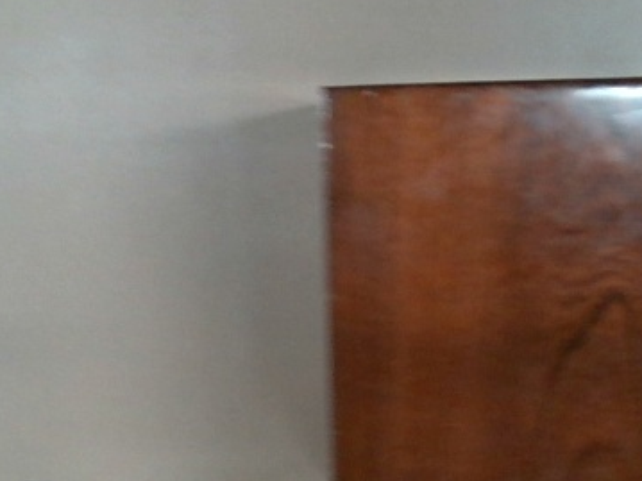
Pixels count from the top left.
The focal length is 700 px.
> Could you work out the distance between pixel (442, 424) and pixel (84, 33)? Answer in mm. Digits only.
421
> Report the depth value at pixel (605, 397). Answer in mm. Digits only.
390
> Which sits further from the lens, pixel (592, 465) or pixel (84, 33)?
pixel (84, 33)
